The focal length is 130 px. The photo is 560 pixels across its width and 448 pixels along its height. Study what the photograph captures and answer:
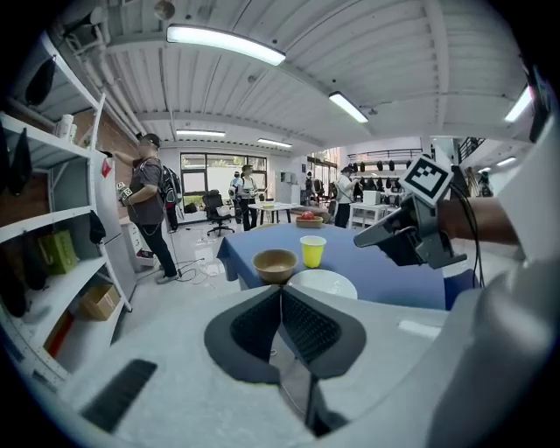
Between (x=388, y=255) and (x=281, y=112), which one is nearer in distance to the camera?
(x=388, y=255)

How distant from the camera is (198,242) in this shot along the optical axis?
98.29 inches

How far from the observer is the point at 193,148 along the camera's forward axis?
3816 millimetres

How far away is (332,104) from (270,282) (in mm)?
3420

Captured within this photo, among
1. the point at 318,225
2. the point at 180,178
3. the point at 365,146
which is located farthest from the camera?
the point at 365,146

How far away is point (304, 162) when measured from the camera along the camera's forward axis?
229.49 inches

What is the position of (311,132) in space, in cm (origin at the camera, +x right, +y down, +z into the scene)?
(99.6, -286.7, 374.7)

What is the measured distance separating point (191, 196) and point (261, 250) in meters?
4.996

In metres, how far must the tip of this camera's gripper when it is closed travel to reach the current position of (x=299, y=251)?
0.370

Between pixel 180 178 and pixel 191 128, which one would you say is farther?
pixel 180 178

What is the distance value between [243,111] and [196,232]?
126.72 inches

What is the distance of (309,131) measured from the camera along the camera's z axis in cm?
368.7

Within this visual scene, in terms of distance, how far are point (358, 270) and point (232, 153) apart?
220.51 inches

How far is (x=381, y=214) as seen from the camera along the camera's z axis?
2847 mm

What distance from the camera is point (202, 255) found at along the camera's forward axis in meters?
2.010

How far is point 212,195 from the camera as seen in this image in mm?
3243

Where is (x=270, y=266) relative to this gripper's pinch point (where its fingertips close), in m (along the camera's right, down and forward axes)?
(-0.035, 0.077, 0.258)

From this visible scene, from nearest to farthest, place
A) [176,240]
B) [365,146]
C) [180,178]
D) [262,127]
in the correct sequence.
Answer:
[176,240]
[262,127]
[180,178]
[365,146]

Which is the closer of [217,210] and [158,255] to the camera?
[158,255]

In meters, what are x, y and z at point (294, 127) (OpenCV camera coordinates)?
(0.420, -2.775, 3.413)

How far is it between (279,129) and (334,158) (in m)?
2.887

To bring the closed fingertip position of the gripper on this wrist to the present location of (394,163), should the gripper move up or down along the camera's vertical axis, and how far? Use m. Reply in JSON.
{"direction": "up", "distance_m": 1.450}

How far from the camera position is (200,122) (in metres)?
2.612

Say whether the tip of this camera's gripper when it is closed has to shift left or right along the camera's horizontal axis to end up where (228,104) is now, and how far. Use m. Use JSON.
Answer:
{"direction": "left", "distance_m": 1.084}

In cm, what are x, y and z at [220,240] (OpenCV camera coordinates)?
(-127.2, 40.8, 268.8)

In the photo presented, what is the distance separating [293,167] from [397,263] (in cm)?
616.5

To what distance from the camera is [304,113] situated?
264.2 cm
